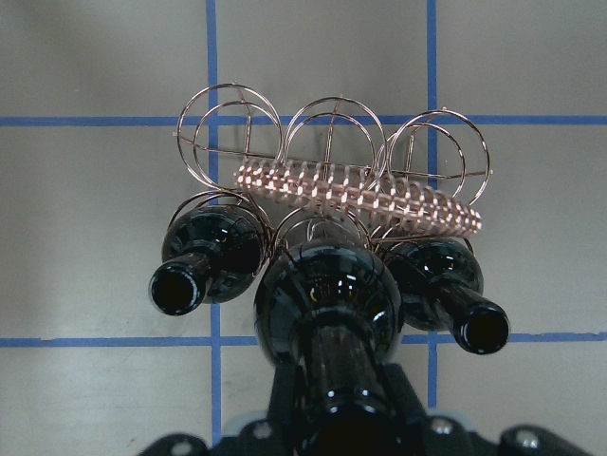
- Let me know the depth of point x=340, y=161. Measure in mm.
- 473 mm
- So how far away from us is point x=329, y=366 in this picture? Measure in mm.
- 134 mm
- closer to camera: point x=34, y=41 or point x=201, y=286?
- point x=201, y=286
